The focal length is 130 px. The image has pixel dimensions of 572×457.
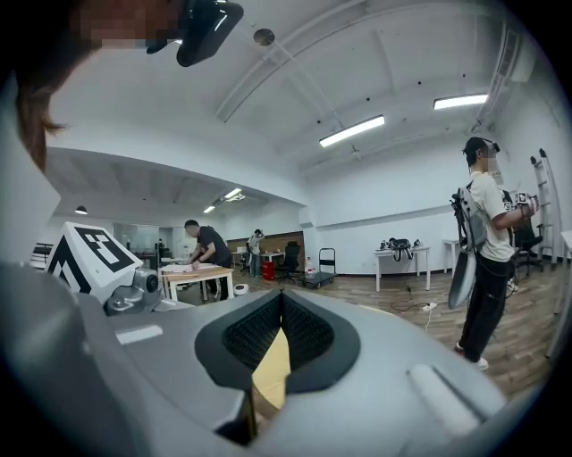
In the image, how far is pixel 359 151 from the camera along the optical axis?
2.528 m

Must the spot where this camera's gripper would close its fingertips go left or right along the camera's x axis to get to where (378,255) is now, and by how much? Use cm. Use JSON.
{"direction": "right", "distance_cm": 157.4}

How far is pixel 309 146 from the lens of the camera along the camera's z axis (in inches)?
105.54

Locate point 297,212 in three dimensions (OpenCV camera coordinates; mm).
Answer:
(403, -320, 4038)

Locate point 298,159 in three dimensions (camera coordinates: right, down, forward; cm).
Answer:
(35.7, -160.7, 317.2)

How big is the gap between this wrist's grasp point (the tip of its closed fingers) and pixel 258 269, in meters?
4.190

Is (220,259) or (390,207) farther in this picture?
(390,207)

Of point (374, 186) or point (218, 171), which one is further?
point (374, 186)

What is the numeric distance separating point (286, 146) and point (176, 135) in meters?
2.136

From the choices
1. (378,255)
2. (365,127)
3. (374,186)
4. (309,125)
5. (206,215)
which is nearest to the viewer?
(365,127)

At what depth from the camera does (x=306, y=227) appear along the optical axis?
3620mm

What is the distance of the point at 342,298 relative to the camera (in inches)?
75.98

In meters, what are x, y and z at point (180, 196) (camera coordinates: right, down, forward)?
(-4.043, -1.049, 4.505)

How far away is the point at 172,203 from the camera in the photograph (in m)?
4.728

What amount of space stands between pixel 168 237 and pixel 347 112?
7.105 metres

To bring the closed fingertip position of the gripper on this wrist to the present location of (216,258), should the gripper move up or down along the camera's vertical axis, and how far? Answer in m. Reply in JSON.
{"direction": "down", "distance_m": 0.473}

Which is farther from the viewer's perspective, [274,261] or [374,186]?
[274,261]

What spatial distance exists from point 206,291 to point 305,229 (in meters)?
2.800

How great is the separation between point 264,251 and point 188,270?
135.83 inches

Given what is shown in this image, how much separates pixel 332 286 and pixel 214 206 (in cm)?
466.5

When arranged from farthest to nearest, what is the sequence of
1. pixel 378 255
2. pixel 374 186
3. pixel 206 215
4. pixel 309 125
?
1. pixel 206 215
2. pixel 374 186
3. pixel 309 125
4. pixel 378 255

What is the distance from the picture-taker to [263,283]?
10.346ft

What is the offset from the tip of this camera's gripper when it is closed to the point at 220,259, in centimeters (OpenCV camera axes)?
(-94.1, 48.4, 176.3)

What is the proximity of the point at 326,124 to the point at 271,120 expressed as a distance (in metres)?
1.040

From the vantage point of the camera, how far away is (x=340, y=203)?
3.130 meters

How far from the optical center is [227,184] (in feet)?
6.642

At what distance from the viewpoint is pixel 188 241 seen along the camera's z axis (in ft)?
16.231
